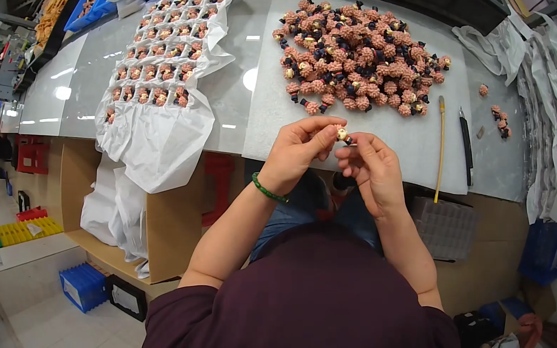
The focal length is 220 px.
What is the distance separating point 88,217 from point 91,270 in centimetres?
138.1

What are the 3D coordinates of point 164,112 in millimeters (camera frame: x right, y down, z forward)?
(-190, -104, 321)

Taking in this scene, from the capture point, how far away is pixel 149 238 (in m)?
0.417

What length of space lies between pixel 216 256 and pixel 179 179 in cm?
12.7

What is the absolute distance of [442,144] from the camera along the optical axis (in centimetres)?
28.0

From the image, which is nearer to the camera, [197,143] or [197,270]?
[197,270]

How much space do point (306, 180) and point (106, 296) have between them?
1801mm

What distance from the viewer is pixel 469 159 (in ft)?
0.880

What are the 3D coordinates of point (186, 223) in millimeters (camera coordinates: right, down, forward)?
(-233, 126, 511)

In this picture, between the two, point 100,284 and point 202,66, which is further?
point 100,284

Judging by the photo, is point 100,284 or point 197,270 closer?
point 197,270

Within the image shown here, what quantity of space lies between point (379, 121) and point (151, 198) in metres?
0.464

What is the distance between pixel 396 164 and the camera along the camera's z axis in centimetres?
24.9

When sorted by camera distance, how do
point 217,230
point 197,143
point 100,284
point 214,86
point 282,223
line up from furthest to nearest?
point 100,284 > point 282,223 > point 214,86 > point 197,143 > point 217,230

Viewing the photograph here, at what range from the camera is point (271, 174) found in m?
0.251

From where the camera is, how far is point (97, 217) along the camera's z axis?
496mm

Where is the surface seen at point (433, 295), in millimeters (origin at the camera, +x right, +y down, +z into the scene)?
(244, 188, 235)

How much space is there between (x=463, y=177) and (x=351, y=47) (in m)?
0.284

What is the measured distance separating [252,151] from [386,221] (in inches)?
8.65

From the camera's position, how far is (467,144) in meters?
0.268

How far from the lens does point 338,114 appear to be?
313 mm

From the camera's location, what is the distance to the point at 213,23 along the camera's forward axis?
283mm

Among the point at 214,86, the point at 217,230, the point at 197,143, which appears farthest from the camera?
the point at 214,86
